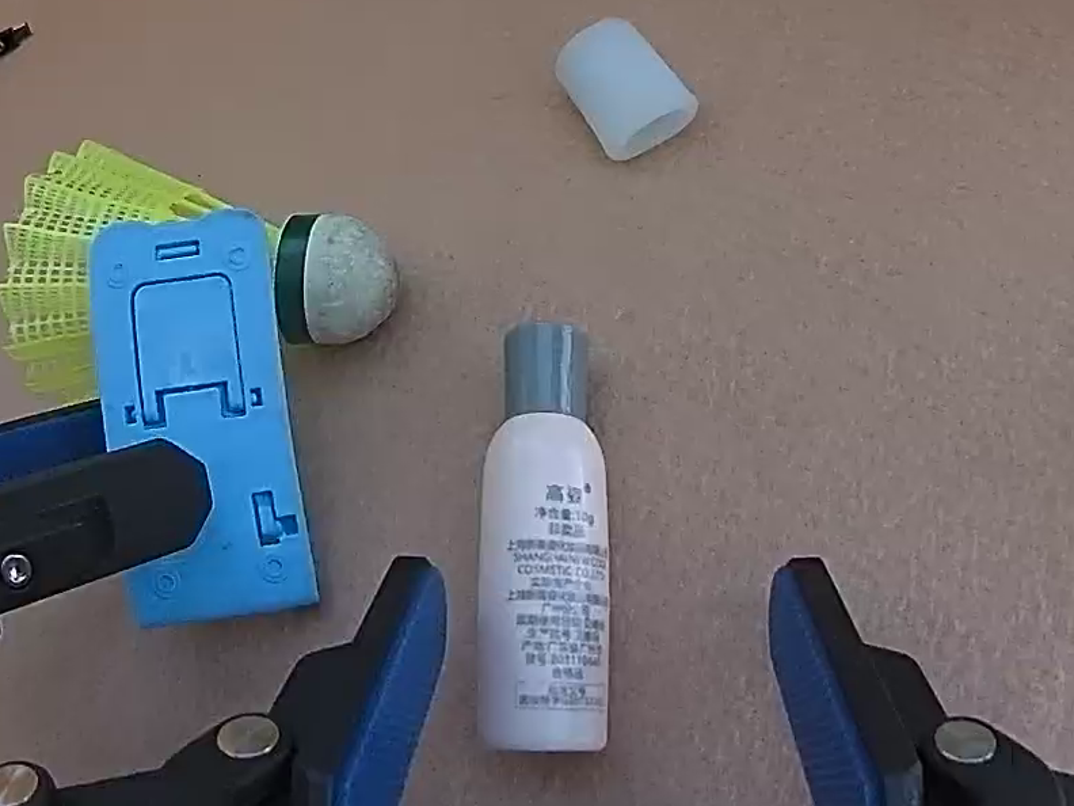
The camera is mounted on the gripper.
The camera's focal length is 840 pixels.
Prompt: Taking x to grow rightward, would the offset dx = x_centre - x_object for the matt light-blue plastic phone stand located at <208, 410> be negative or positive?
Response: Positive.

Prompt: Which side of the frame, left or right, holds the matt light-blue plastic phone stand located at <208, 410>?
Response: Left.

